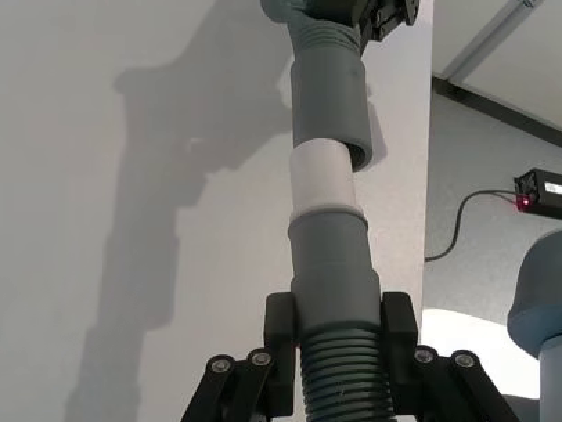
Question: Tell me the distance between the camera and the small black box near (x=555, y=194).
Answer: 173.9 cm

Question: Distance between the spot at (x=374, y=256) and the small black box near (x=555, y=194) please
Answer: 164.7 cm

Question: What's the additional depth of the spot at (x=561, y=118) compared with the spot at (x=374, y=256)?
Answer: 145.0 cm

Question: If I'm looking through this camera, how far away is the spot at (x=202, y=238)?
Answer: 30.3 cm

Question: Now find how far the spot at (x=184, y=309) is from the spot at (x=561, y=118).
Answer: 183.0 cm

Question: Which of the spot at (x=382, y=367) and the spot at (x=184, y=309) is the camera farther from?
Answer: the spot at (x=184, y=309)

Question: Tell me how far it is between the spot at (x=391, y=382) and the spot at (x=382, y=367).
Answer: 0.6 cm

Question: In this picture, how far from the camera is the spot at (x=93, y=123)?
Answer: 30.1 cm

